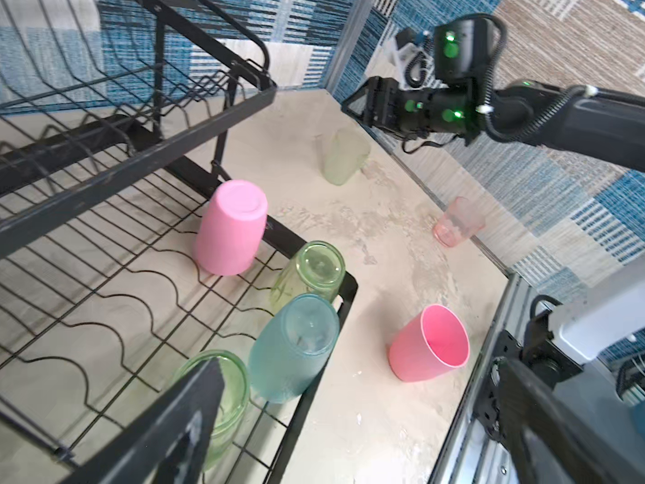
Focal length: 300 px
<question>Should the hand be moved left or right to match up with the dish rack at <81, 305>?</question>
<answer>The answer is left.</answer>
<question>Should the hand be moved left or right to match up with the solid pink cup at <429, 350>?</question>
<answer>The answer is right.</answer>
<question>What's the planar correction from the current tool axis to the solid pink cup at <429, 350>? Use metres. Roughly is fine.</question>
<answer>You'd move 0.09 metres to the right and 0.24 metres down.</answer>
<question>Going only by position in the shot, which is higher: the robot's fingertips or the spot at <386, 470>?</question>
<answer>The robot's fingertips are higher in the shot.</answer>
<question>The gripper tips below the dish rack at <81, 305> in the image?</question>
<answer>Yes.</answer>
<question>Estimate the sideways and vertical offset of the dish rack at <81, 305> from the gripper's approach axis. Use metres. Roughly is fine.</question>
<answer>To center the dish rack at <81, 305> on the tool axis, the gripper moves 0.28 metres to the left and 0.14 metres down.</answer>
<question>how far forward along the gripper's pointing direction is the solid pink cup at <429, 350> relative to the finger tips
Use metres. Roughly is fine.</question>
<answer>Roughly 0.20 metres ahead of the tips.</answer>
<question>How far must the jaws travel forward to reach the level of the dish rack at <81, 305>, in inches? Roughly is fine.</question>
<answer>Around 7 inches to go.</answer>
